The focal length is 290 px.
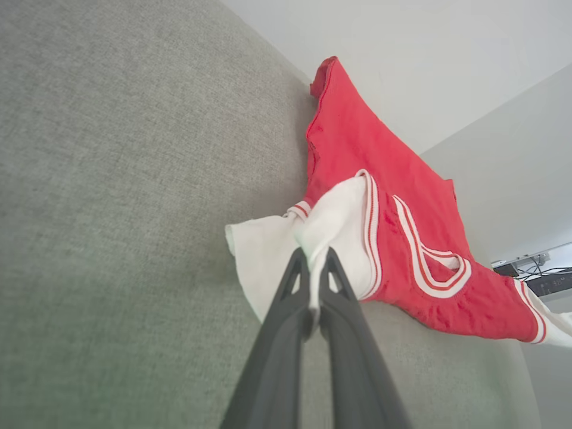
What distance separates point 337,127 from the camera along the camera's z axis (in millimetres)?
274

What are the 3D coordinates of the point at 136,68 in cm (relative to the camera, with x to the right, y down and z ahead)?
(-10.3, -10.1, 20.7)

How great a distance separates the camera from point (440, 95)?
1.906 ft

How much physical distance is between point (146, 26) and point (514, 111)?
74.7cm

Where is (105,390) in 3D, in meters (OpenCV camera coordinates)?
(-0.075, 0.074, 0.130)

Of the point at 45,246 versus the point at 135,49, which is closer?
the point at 45,246

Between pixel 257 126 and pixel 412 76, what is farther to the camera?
pixel 412 76

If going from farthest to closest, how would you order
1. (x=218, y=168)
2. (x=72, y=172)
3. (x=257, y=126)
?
1. (x=257, y=126)
2. (x=218, y=168)
3. (x=72, y=172)

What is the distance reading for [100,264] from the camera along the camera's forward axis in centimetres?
14.5

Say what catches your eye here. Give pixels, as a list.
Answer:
- dark box (568, 276)

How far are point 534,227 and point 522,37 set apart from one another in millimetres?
774

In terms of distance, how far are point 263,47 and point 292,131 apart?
12.9cm

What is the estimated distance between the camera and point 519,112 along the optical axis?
61.4 centimetres

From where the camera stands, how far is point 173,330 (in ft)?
0.501

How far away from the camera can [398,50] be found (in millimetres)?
509

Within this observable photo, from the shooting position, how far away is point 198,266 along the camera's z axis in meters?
0.172

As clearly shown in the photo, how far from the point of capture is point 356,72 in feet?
1.794

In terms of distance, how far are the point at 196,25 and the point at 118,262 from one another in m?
0.238
